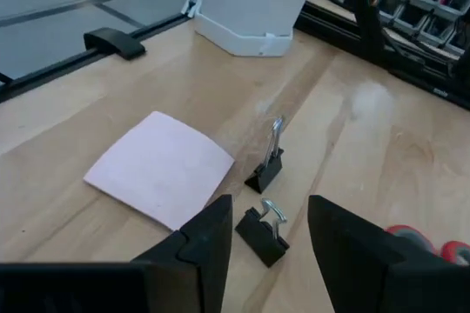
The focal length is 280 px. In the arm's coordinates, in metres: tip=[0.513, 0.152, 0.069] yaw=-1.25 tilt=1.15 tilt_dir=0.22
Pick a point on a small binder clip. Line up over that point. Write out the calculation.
Small binder clip: at (259, 234)
Where the gripper would land: (234, 277)
Gap right in the picture: about 0.013 m
Gap up in the picture: about 0.022 m
Picture right, in the arm's axes = (cos(yaw), sin(yaw)) = (cos(-1.25), sin(-1.25)) = (0.315, -0.949)
Picture up, in the arm's axes = (-sin(yaw), cos(yaw)) = (0.949, 0.315)
Move = gap right * picture right + gap up * picture up = 0.013 * (0.315, -0.949) + 0.022 * (0.949, 0.315) = (0.025, -0.005) m
New position = tip + move = (0.513, 0.152) + (0.025, -0.005) = (0.538, 0.147) m
Length of the move = sqrt(0.025^2 + (-0.005)^2) = 0.025 m
Lined up before the move (within 0.02 m)? 0.025 >= 0.02, so no
